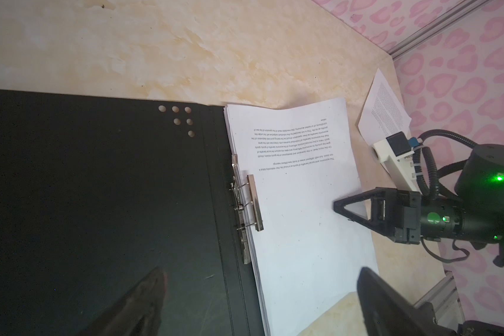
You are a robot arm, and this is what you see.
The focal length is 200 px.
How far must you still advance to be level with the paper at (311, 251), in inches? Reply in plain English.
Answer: Around 6 inches forward.
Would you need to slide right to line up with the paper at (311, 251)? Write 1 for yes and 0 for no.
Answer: 1
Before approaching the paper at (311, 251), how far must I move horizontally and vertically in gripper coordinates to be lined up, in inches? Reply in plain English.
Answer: It's 3 inches right and 7 inches down.
